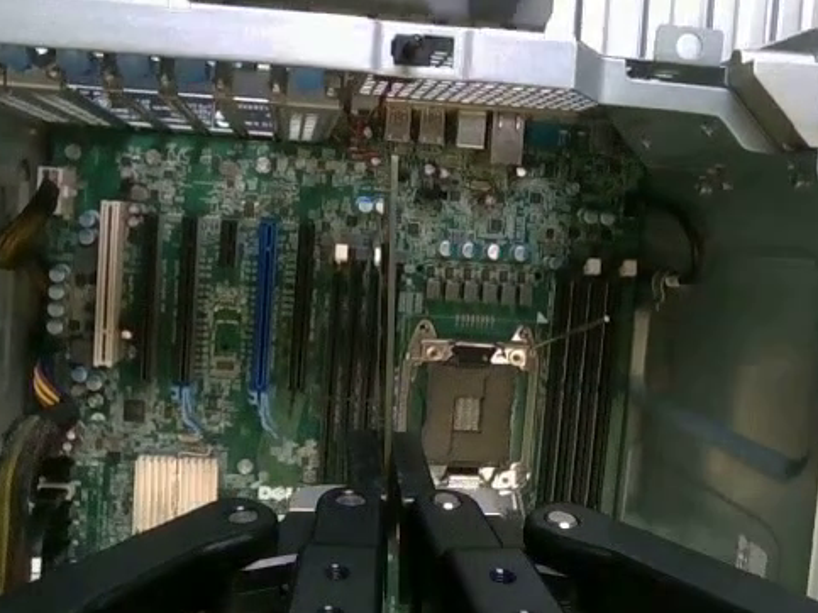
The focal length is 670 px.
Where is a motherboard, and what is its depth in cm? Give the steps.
Pixel: (261, 300)
Edges: (45, 344), (610, 310)
Apparent span = √((610 - 45)² + (344 - 310)²) = 566 px
True span ≈ 30.9 cm
Distance from the camera = focal length × true span / apparent span = 670 × 30.9 / 566 = 36.6 cm
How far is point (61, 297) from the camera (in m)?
0.349
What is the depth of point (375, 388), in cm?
36.5
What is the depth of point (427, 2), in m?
0.374
